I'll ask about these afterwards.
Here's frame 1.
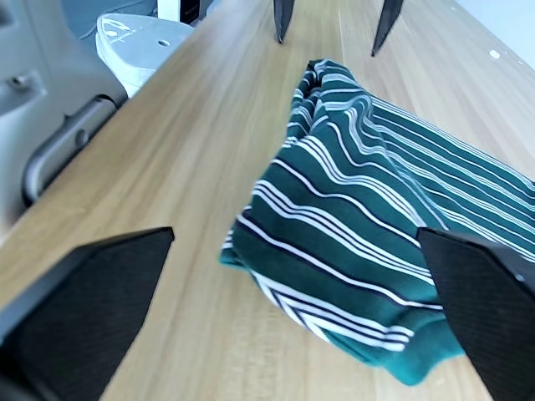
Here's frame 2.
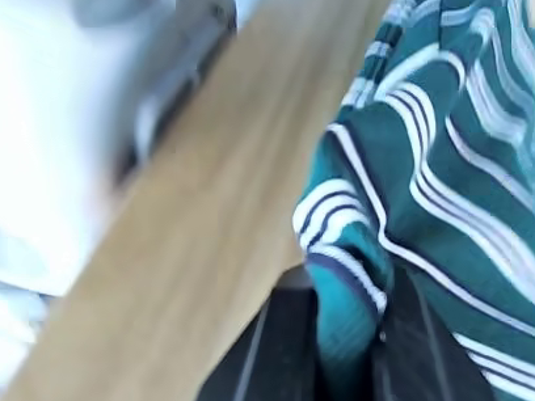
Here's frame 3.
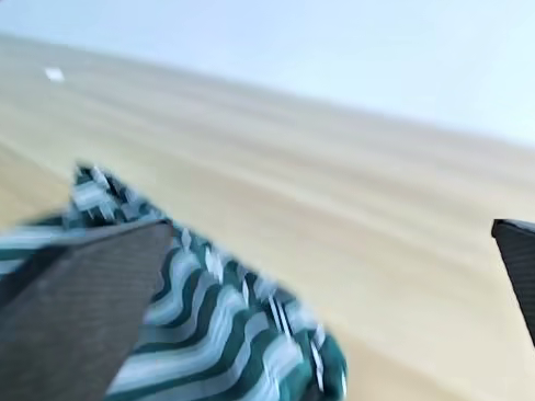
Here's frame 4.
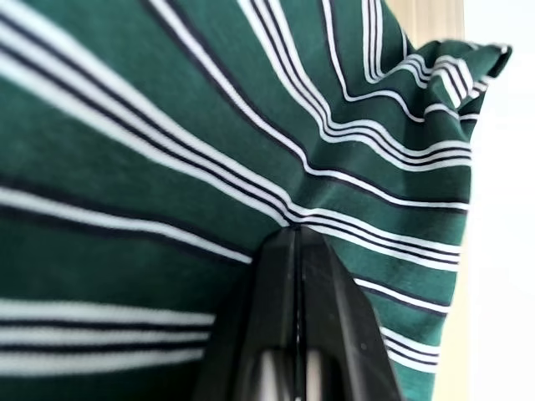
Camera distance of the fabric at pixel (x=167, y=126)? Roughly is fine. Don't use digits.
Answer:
sixty-nine millimetres
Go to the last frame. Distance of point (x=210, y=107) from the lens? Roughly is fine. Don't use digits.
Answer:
seventy-three millimetres
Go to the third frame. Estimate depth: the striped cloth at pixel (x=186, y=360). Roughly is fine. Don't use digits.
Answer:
one hundred seventy-nine millimetres
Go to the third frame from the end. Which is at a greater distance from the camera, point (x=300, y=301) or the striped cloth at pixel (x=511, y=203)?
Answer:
the striped cloth at pixel (x=511, y=203)
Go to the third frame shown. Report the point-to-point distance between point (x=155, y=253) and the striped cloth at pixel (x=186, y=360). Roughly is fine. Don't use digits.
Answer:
one hundred nineteen millimetres
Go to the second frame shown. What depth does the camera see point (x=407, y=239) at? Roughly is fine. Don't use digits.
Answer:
one hundred twenty-nine millimetres
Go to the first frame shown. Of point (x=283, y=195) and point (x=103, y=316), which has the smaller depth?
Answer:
point (x=103, y=316)
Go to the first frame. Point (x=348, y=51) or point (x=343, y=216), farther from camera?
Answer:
point (x=348, y=51)
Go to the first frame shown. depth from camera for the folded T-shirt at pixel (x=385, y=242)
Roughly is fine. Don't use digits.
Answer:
one hundred forty-five millimetres
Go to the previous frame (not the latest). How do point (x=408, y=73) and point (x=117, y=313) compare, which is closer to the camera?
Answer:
point (x=117, y=313)
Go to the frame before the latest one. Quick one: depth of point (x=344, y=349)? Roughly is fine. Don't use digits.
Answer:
one hundred eighty-six millimetres
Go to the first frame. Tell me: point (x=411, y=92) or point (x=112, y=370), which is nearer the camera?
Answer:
point (x=112, y=370)
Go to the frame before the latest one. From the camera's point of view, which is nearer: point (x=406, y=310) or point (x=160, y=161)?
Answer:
point (x=406, y=310)
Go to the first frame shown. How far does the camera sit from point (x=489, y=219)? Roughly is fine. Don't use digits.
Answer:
two hundred fifteen millimetres
